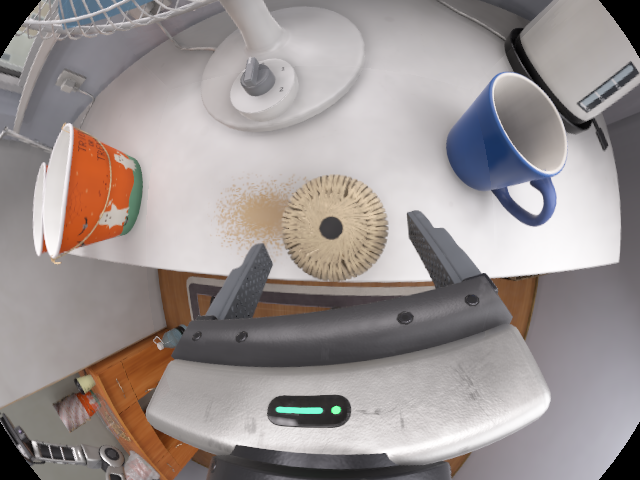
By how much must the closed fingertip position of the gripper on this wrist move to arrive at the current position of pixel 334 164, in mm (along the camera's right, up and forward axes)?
(3, 72, 50)

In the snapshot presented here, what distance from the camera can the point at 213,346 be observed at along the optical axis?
0.062 m

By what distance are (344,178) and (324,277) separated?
64 mm

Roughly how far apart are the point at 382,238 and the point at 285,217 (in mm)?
64

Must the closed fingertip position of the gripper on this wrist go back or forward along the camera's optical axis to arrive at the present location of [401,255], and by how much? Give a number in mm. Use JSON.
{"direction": "forward", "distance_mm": 44}

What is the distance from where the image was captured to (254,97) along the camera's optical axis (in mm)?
174

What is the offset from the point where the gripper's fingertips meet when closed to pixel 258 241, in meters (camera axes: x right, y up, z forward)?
(-0.073, -0.002, 0.068)

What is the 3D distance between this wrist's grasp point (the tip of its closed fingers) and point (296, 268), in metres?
0.076

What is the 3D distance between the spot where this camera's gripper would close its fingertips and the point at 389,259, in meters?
0.073

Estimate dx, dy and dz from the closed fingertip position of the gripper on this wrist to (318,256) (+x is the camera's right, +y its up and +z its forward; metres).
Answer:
(-0.012, -0.010, -0.016)

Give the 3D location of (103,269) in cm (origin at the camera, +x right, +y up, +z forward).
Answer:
(-116.5, -15.9, 77.9)

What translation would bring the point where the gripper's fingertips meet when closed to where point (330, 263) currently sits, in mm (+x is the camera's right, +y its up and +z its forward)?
(-4, -15, -16)

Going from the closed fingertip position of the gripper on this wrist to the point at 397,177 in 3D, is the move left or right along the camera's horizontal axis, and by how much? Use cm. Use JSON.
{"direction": "right", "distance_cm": 6.1}

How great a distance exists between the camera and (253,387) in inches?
1.81

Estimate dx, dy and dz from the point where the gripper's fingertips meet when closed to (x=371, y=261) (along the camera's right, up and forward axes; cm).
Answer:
(2.1, -1.3, -1.7)

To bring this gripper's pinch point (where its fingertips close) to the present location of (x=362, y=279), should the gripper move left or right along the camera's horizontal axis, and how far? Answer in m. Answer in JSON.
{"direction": "right", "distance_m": 0.029}

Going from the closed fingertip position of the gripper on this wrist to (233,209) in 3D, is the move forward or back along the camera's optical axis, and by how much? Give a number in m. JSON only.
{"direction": "forward", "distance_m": 0.070}

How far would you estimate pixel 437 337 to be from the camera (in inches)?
1.81

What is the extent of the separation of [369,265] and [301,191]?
0.209 ft

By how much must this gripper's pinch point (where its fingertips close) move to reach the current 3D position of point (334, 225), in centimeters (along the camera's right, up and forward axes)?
(-0.2, 0.9, -1.7)
